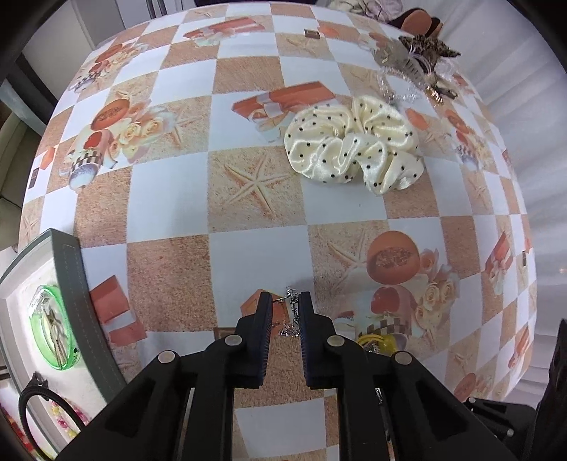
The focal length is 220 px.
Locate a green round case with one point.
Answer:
(53, 330)

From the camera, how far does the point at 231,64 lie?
0.164 metres

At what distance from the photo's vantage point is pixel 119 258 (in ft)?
0.418

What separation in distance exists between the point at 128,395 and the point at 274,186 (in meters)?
0.146

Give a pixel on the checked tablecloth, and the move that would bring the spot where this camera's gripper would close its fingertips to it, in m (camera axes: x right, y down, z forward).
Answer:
(170,199), offset (-0.083, -0.066, 0.009)

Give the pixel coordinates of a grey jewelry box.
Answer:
[71,284]

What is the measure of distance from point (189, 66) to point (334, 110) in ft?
0.543

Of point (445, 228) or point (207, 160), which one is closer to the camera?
point (207, 160)

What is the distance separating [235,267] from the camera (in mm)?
139

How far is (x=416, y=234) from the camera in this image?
0.162 m

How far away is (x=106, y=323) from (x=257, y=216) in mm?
147

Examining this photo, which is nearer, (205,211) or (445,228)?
(205,211)

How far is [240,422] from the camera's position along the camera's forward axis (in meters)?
0.121

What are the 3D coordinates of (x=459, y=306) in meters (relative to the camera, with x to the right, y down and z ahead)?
(0.174, 0.064, 0.160)

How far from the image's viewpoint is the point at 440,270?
0.162 m

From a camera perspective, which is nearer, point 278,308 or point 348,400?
point 348,400

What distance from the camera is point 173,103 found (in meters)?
0.150

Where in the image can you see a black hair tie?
(38, 382)

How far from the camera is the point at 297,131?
0.142m

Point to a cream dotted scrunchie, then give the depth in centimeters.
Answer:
(354, 145), 12.5 centimeters

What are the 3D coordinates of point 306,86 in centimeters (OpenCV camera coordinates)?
(2.0, -14.9, 17.0)

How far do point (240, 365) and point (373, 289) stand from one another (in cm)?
11.4
